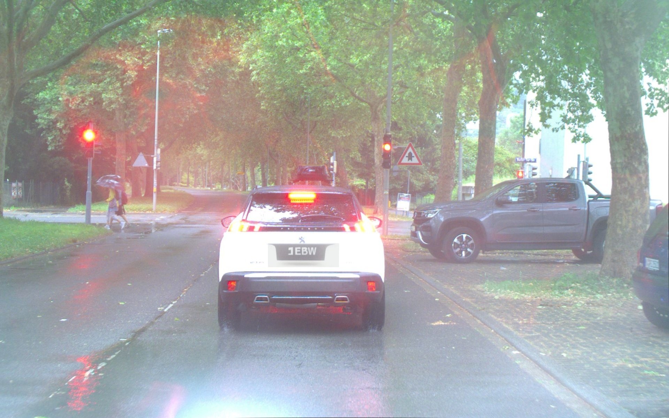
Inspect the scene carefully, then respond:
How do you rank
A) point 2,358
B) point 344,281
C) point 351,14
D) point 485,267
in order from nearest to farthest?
point 2,358, point 344,281, point 485,267, point 351,14

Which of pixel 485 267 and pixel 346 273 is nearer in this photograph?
pixel 346 273

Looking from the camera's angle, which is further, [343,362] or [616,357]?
[343,362]

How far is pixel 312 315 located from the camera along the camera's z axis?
12.0 m

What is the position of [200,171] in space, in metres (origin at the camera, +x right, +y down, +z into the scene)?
(-1.32, -0.33, 11.96)

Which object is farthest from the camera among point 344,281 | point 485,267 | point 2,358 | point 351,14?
point 351,14

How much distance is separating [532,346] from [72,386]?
4.76 meters

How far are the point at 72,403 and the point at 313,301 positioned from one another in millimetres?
3954

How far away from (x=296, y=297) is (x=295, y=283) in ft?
0.68

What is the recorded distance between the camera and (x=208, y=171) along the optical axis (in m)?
12.0

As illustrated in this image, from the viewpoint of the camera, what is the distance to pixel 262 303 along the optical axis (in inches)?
475

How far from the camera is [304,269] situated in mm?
11950

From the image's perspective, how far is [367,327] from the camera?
12.3 metres

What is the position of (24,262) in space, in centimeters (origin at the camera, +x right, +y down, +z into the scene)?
(-591, 110, 2291)

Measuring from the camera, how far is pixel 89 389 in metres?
9.03

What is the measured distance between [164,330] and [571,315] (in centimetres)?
516

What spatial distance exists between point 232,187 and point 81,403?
3992 mm

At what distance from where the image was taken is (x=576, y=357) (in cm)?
1086

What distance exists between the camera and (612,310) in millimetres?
14923

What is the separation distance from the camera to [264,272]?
39.2ft

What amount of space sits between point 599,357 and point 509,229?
13.9 metres

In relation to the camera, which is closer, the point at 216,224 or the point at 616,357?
the point at 616,357

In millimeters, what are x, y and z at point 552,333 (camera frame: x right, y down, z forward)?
(2353, 1366, 12742)
